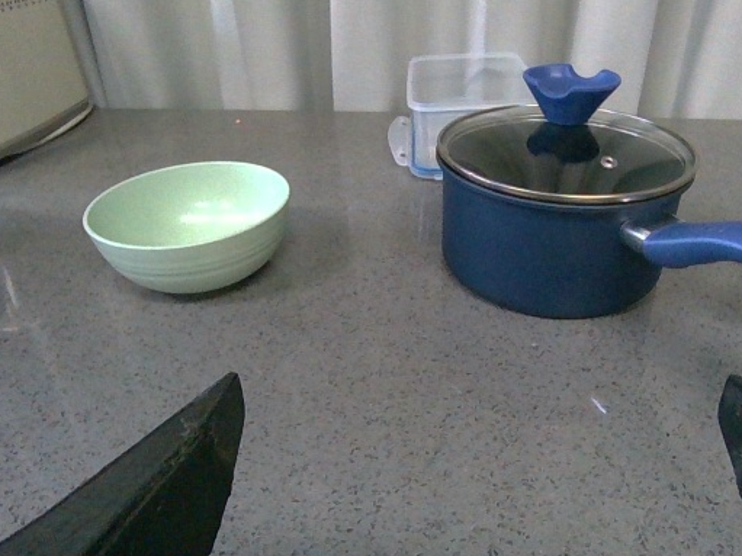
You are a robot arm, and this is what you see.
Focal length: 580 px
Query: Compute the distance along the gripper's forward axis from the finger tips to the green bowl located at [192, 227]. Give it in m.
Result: 0.33
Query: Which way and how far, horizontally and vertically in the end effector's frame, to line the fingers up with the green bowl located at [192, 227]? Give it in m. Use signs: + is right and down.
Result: -0.19, 0.13
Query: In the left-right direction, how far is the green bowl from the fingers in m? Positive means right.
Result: -0.19
